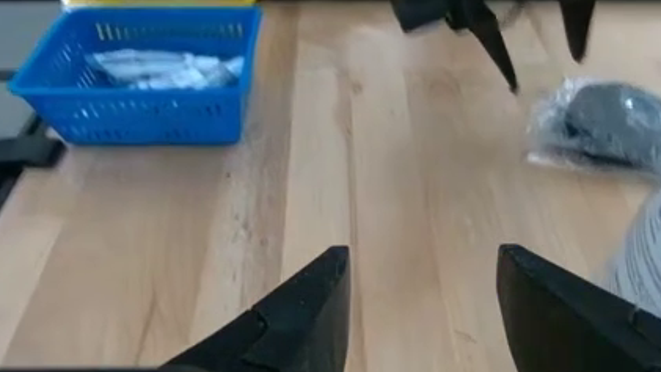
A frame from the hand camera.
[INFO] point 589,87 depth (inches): 15.6
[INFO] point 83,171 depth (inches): 14.6
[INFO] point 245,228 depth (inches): 13.0
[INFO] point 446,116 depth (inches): 15.7
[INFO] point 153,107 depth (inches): 13.8
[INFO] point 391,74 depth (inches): 17.4
